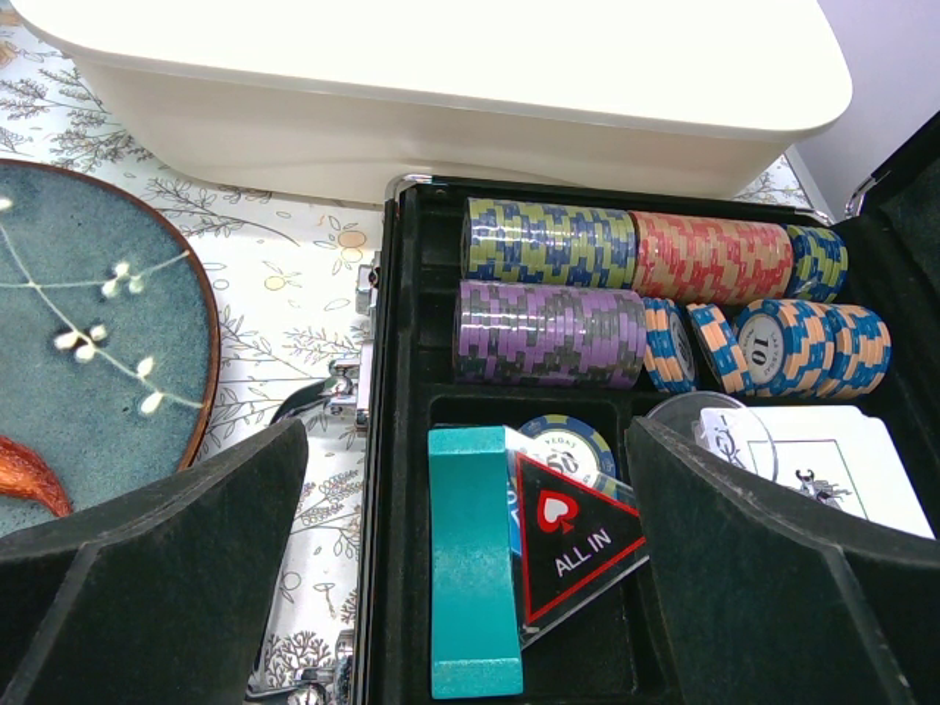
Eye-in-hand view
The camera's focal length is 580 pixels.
1. The teal block at <475, 630> or the blue plate at <109, 348>: which is closer to the fingertips of the gripper?
1: the blue plate
2: the teal block
2: the teal block
2. With a reach of 6 centimeters from the fingertips, would the gripper be able to touch the poker case at <608, 654> without moving the arm?
1: Yes
2: No
2: No
